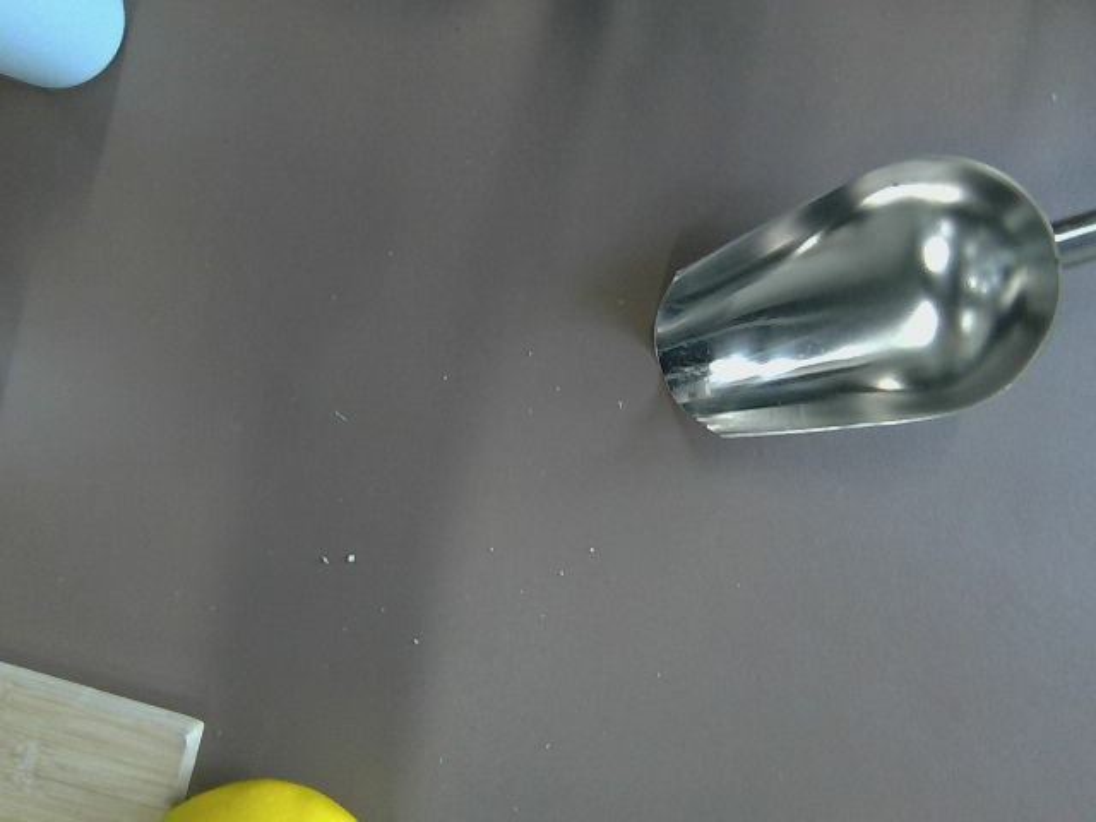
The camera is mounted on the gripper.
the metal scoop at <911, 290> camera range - 0.314 m
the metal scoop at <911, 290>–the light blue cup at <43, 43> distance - 0.340 m
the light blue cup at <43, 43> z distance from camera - 0.287 m
